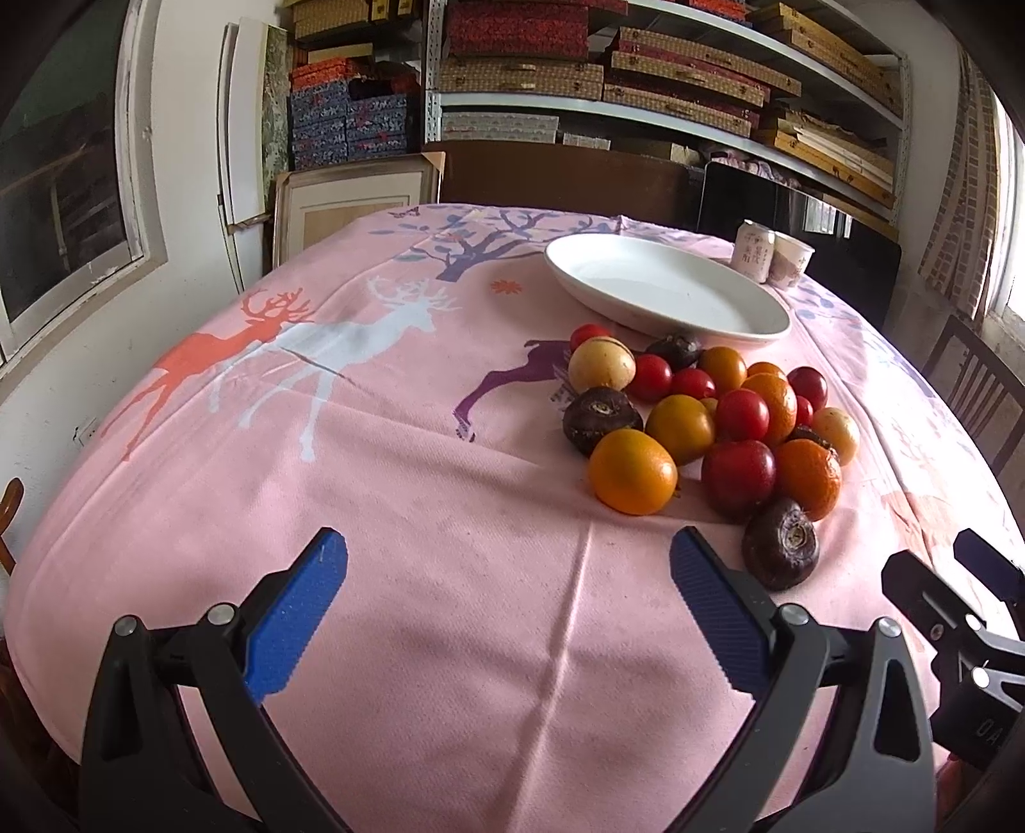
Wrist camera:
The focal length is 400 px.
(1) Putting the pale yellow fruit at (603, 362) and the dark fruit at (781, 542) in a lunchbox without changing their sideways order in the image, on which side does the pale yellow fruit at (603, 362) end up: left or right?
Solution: left
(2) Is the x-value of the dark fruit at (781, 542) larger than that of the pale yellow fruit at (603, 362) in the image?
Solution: yes
